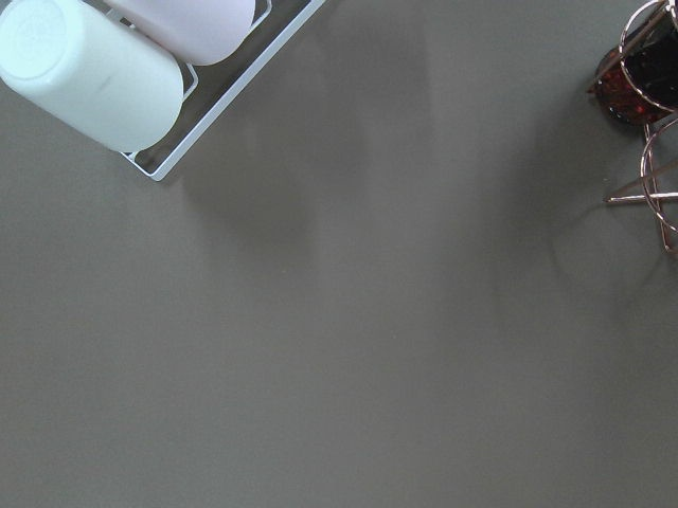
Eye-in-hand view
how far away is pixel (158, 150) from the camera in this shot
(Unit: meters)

Roughly 0.401 m from the viewpoint.

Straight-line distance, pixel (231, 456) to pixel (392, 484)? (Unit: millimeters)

It comes to 120 mm.

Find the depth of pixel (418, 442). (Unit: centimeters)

Somewhere near 35.9 cm.

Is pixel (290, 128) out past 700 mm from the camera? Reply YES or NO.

NO

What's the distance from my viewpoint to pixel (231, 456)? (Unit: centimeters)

Looks like 36.4 cm.

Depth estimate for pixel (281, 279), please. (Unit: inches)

Maybe 15.0 in.

